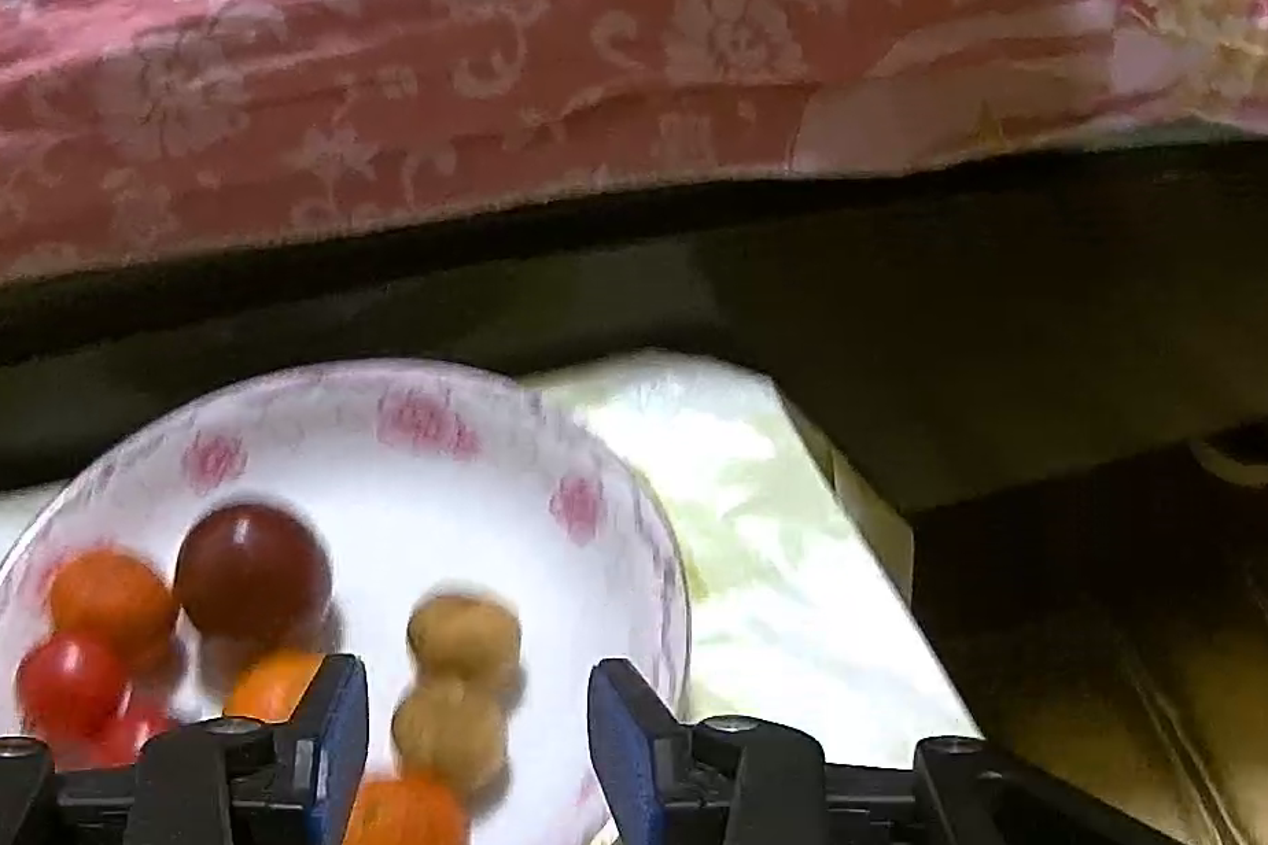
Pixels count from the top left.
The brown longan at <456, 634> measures 26 mm across.
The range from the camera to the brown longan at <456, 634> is 230 mm.
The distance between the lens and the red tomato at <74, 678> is 225 mm.
